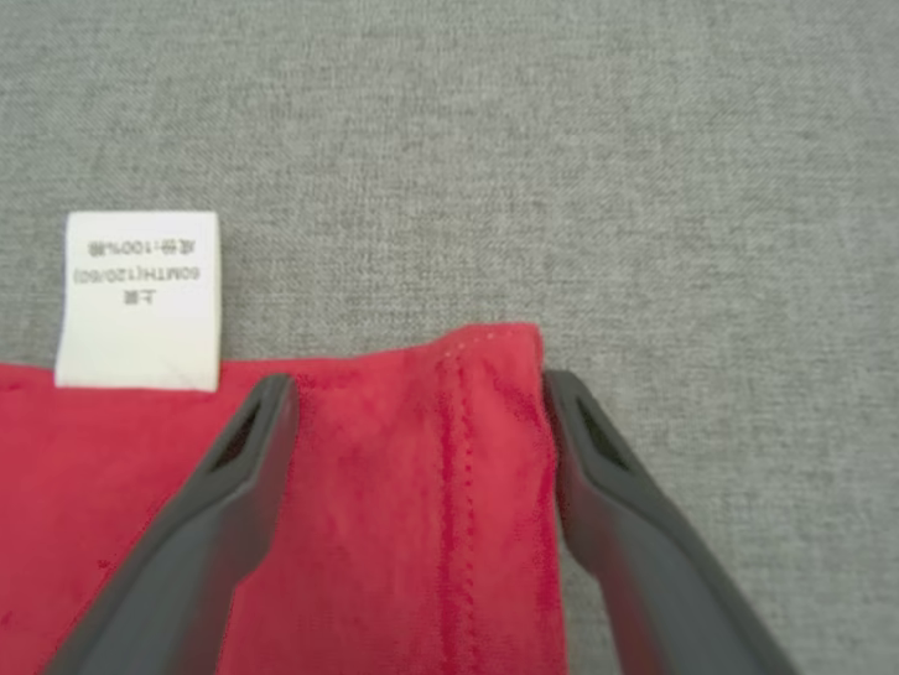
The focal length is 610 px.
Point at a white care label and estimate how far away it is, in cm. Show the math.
Location: (143, 283)
Endpoints: (136, 386), (141, 211)
Apparent span = sqrt((141 - 136)**2 + (386 - 211)**2) = 175 px
Physical span ~ 3.1 cm
Distance = focal length * physical span / apparent span = 610 * 3.1 / 175 = 10.8 cm
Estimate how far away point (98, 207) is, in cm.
12.3
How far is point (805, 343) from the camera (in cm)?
11.3
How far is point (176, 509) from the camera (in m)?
0.08
